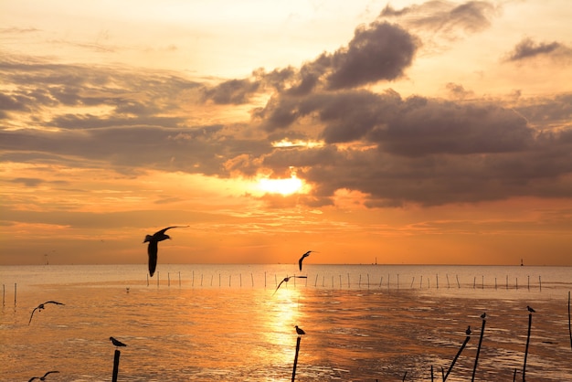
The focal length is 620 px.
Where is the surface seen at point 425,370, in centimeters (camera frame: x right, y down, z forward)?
(1414, 1823, 6331)

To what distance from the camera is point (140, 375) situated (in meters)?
61.3

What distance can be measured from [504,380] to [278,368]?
2216 centimetres

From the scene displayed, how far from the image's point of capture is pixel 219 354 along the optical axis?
73.9 metres

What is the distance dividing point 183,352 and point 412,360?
89.1ft

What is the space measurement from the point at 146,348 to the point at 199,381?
20937 millimetres

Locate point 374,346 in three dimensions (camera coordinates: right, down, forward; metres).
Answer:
(11.07, 19.56, 78.31)

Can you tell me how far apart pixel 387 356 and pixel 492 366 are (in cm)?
1205

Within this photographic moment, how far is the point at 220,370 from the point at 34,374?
1815 cm

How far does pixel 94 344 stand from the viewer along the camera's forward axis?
262ft

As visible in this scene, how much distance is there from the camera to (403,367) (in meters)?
64.6

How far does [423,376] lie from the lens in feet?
197

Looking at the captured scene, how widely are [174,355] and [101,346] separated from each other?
12046 mm

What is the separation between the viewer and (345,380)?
58250 millimetres

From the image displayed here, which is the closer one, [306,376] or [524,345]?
[306,376]

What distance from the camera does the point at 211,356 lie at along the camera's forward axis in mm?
72125

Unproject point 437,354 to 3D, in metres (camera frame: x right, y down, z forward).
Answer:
(17.56, 18.94, 72.44)

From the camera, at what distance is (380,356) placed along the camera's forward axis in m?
71.4

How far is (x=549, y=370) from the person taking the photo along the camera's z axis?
6147cm

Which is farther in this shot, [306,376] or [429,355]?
[429,355]

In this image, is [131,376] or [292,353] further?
[292,353]
